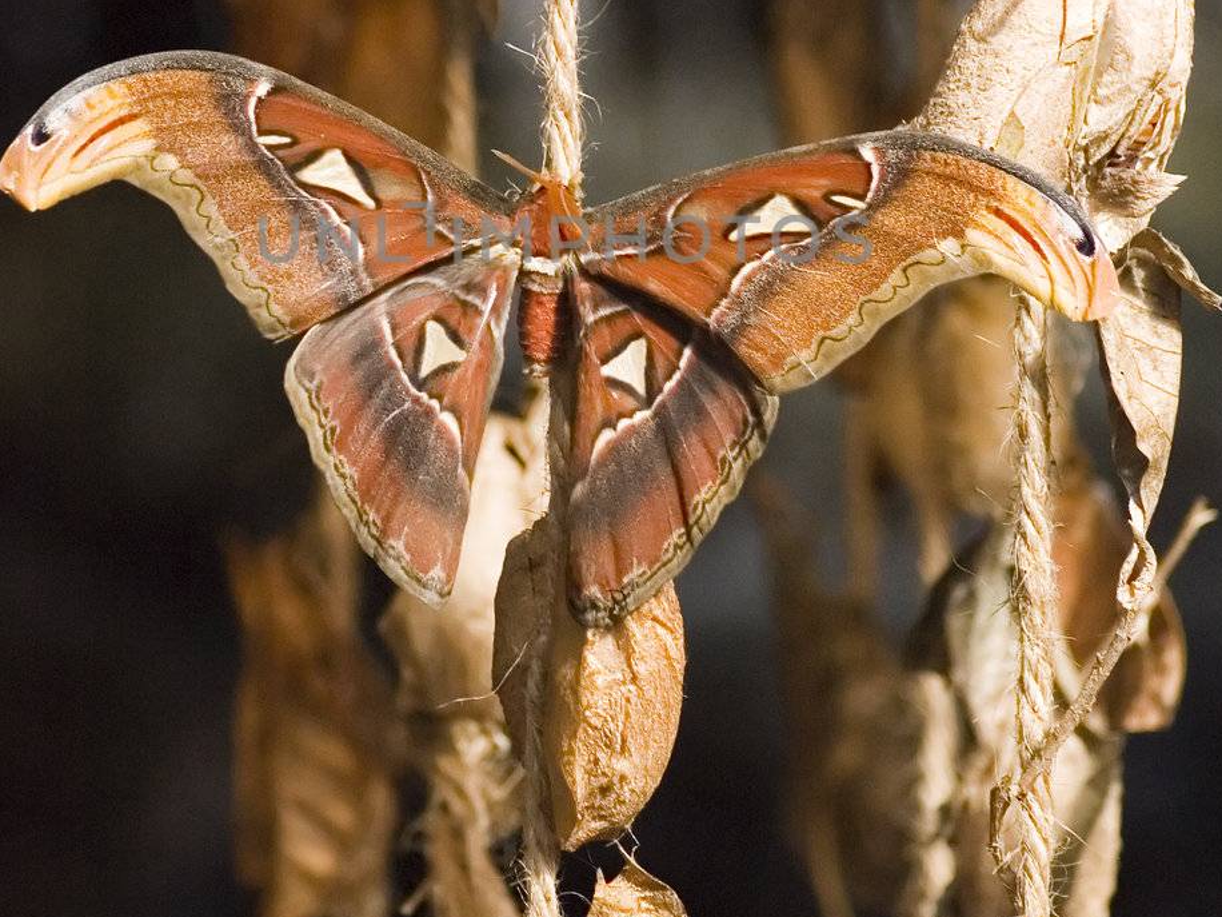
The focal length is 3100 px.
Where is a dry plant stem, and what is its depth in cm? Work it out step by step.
Position in the image: (1117, 644)
Endpoints: (1021, 793), (1206, 502)
Apparent size = √((1206 − 1021)² + (793 − 502)²) = 345 px
Physical size ≈ 5.8 cm
Depth = focal length × physical size ÷ apparent size = 3100 × 5.8 ÷ 345 = 52.1 cm
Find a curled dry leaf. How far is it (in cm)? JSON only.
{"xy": [308, 733], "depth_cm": 73.0}
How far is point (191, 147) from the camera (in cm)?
50.9
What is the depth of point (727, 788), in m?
0.831
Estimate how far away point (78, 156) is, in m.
0.497
